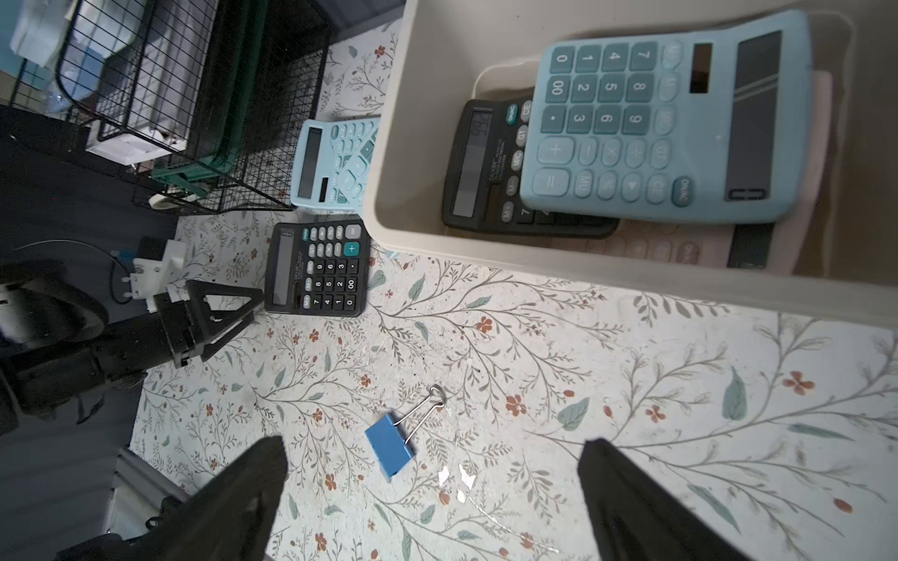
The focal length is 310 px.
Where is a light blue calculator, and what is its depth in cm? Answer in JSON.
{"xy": [671, 121], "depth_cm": 19.9}
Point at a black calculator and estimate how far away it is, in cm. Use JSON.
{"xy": [316, 273], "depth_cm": 42.6}
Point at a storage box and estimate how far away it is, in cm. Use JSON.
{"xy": [472, 45], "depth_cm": 28.4}
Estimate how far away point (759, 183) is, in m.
0.177
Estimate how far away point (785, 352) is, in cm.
22.2
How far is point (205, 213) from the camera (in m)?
0.621
